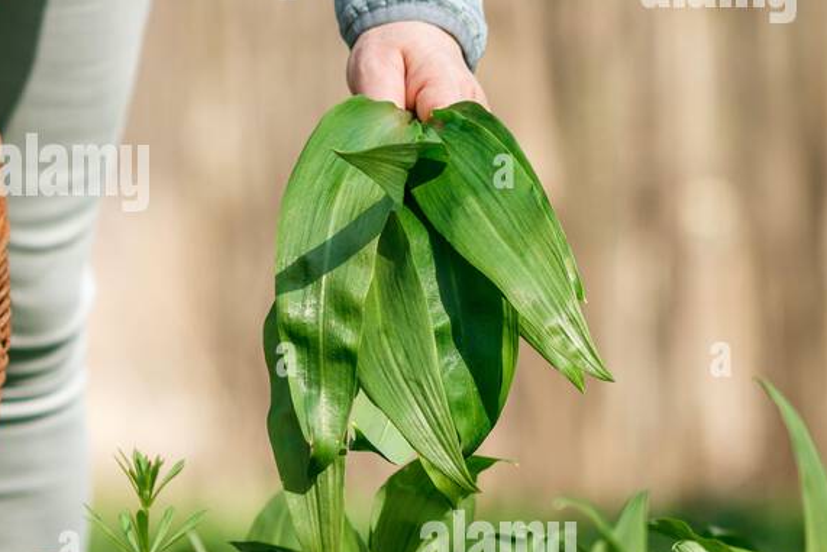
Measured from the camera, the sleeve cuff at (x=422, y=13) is 149 cm away.
